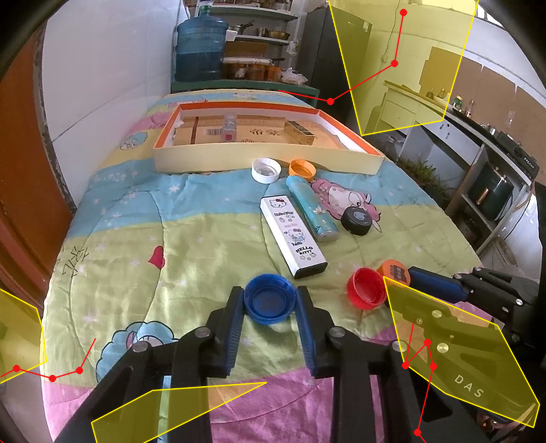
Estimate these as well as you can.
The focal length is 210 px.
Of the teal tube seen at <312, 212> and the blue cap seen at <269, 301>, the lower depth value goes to the blue cap.
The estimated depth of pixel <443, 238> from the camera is 21 cm.
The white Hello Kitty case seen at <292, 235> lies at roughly 16 cm from the camera.
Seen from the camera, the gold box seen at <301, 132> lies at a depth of 29 cm.
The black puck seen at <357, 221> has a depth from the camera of 18 cm.
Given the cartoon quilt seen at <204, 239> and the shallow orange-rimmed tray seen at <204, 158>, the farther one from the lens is the shallow orange-rimmed tray.
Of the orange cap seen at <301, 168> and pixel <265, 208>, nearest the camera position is pixel <265, 208>.
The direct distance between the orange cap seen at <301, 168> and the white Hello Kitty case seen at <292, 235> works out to 11 cm.
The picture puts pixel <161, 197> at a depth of 18 cm.
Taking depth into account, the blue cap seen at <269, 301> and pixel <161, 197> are 14 cm apart.
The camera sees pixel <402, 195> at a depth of 26 cm.
